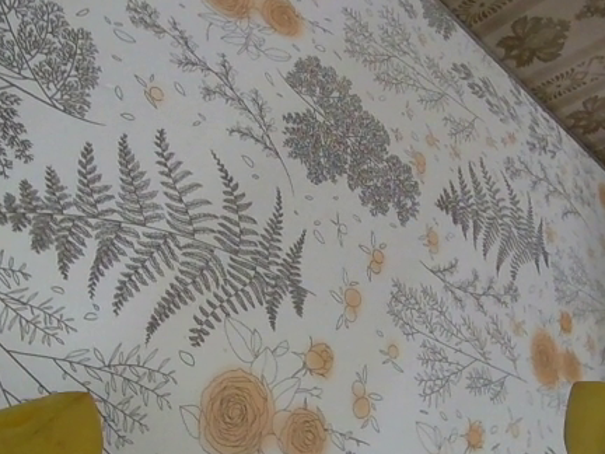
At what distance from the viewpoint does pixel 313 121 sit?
0.339 m

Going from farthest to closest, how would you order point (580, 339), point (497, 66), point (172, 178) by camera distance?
point (497, 66)
point (580, 339)
point (172, 178)

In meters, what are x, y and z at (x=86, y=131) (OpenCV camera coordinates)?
(-0.097, -0.043, 0.246)

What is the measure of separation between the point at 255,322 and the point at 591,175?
489 millimetres

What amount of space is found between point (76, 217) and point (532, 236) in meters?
0.388

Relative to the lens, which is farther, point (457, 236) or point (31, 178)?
point (457, 236)

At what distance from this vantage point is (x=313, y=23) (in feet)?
1.195

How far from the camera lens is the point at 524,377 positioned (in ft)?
1.352

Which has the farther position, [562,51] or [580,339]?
[562,51]

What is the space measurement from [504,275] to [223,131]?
0.863 ft

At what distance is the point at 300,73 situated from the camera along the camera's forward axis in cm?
34.3

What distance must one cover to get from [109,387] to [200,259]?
0.071 meters

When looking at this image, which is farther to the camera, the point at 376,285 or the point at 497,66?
the point at 497,66

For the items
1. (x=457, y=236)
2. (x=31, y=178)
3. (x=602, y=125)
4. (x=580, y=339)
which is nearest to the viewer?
(x=31, y=178)

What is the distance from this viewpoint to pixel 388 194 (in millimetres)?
367

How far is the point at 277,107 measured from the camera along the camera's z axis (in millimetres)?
324

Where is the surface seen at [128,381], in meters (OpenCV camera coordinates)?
(-0.072, 0.064, 0.229)

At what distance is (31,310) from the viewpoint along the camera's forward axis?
0.214m

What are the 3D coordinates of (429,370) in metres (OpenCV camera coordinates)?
(0.081, 0.091, 0.346)

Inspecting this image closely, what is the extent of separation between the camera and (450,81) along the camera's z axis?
45.7 cm

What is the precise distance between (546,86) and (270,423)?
500 mm

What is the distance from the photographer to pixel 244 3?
329mm

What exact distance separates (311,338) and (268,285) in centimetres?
3.8
